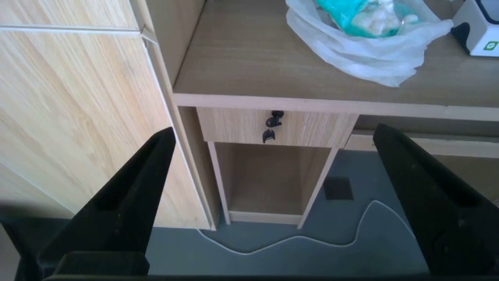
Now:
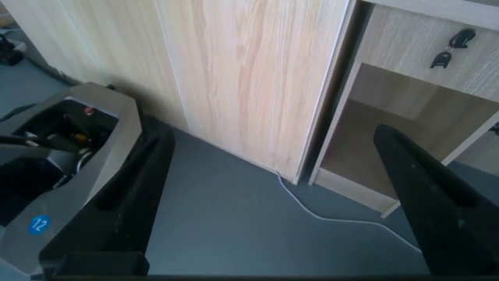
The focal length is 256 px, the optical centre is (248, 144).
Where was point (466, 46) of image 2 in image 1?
[280, 123]
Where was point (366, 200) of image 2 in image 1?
[280, 220]
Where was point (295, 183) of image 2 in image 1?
[214, 229]
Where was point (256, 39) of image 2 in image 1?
[102, 147]
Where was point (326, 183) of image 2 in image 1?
[241, 218]
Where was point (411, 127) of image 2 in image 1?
hidden
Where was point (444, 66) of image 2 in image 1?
[274, 138]
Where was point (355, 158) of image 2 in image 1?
[258, 187]
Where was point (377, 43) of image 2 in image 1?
[214, 128]
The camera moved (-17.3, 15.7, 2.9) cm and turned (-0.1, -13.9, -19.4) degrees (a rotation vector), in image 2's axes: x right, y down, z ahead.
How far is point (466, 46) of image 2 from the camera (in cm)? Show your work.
Same point in image 1: (280, 123)
Lens distortion: small
Corrected for the turn = (280, 123) rotated by (0.1, 13.9, 19.4) degrees = (351, 145)
Shift in x = 351 − 466 = -115 px
Pixels from centre = 351 − 248 = 103 px
Depth = (focal length × move right − pixels from centre × move ahead) ÷ shift = (256 × (-17.3) − 103 × 2.9) ÷ (-115) = (-4428.8 − 298.7) ÷ (-115) = -4727.5 ÷ (-115) = 41.1 cm
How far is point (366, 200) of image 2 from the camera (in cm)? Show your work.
Same point in image 1: (280, 220)
Lens distortion: small
Corrected for the turn = (280, 220) rotated by (0.1, 13.9, 19.4) degrees = (316, 241)
Shift in x = 316 − 366 = -50 px
Pixels from centre = 316 − 248 = 68 px
Depth = (focal length × move right − pixels from centre × move ahead) ÷ shift = (256 × (-17.3) − 68 × 2.9) ÷ (-50) = (-4428.8 − 197.2) ÷ (-50) = -4626 ÷ (-50) = 92.5 cm
